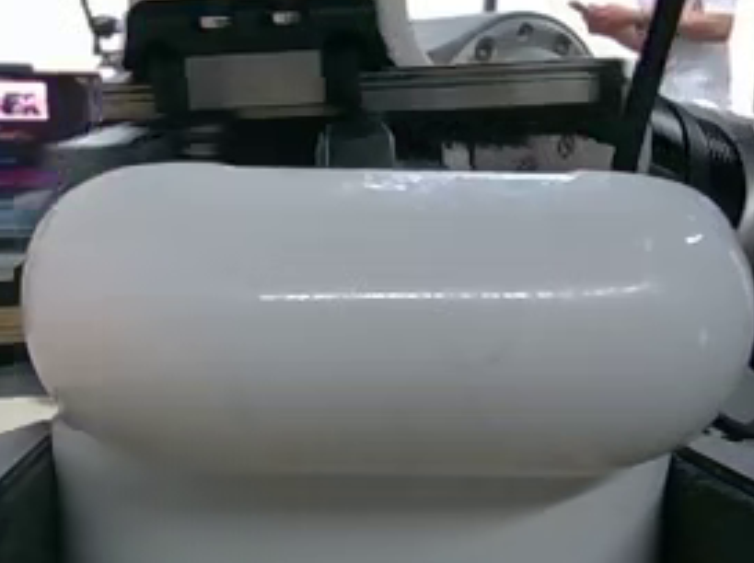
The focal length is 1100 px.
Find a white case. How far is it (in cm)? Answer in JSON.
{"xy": [377, 467], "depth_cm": 7.8}
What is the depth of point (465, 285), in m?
0.07
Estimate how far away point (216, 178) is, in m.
0.08
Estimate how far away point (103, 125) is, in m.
0.16
